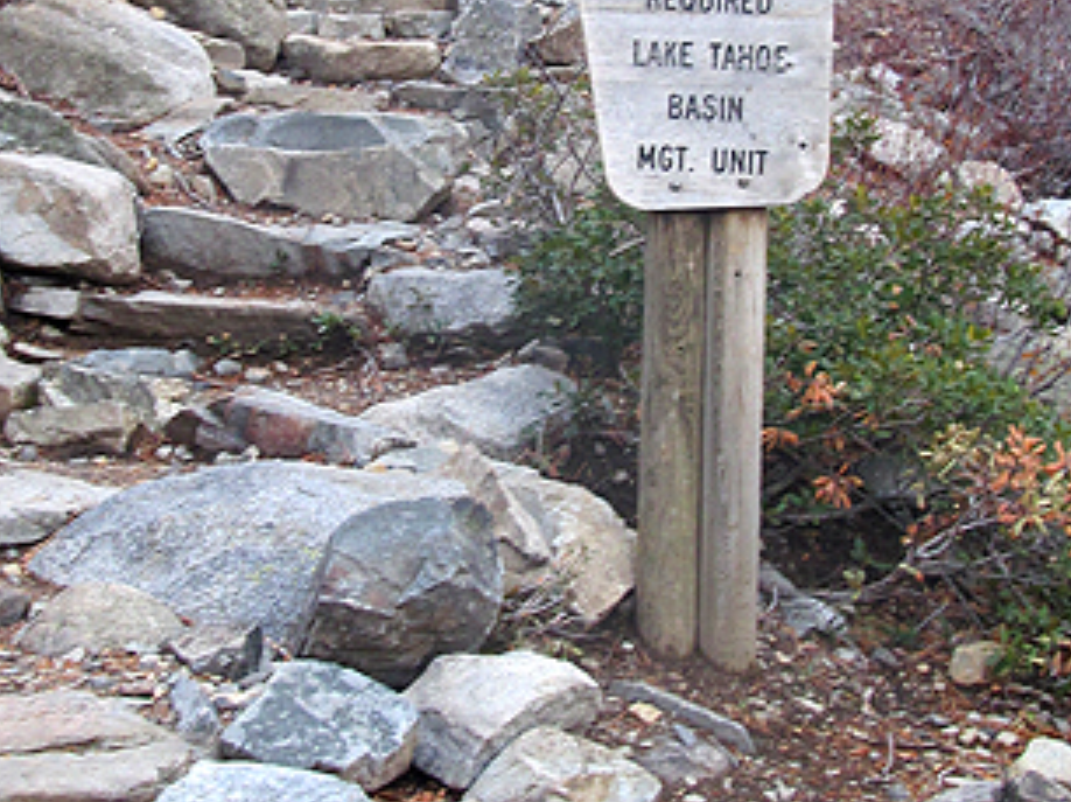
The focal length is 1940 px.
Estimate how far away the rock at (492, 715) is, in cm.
359.0
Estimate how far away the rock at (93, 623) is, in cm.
375.8
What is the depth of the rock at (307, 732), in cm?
332.8
